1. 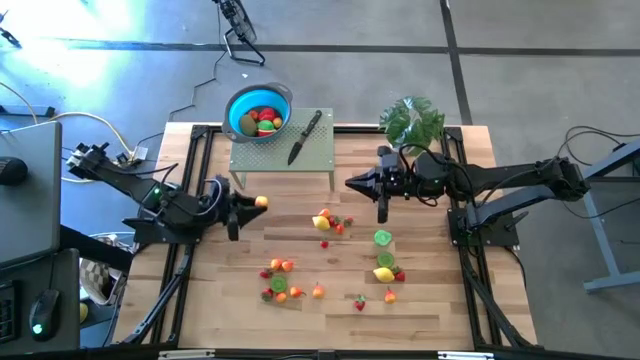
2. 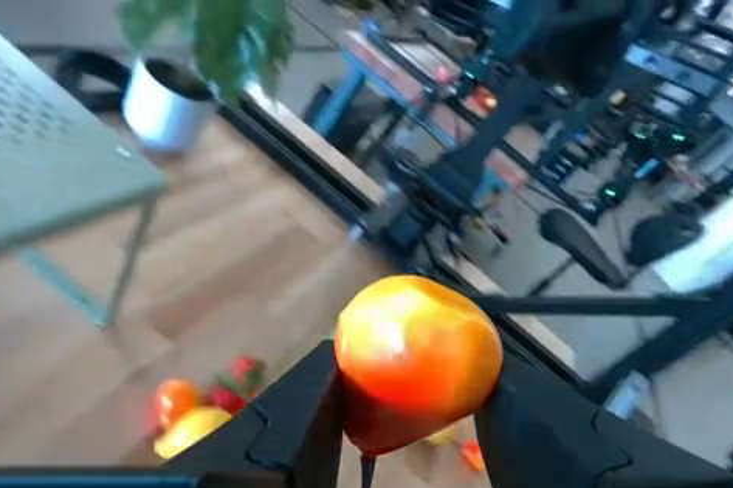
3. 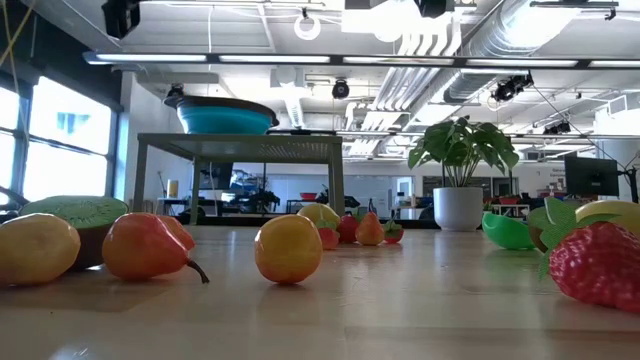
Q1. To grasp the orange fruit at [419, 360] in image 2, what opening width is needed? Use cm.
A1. Around 2.7 cm, I'd say.

